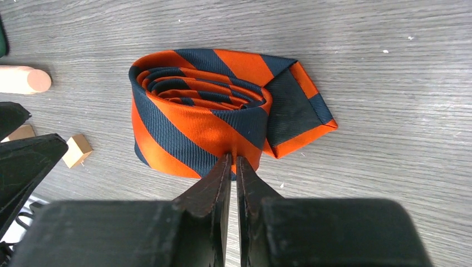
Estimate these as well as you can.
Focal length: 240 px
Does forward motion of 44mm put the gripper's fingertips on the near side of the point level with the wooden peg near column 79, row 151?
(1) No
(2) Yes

2

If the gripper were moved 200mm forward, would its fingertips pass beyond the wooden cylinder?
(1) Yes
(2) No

1

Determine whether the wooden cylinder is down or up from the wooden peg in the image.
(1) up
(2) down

1

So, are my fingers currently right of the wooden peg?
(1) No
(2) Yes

2

